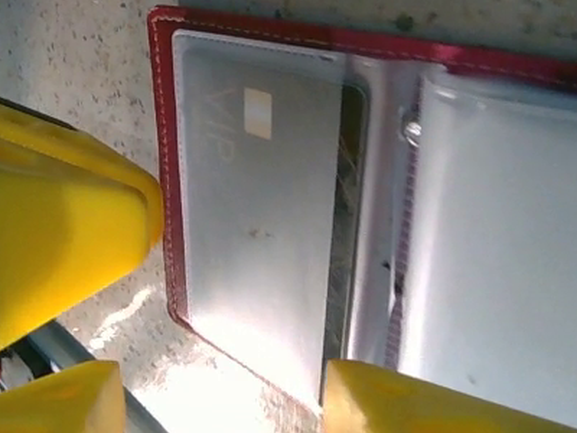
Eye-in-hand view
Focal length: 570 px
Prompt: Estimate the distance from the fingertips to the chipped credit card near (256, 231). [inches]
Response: 2.2

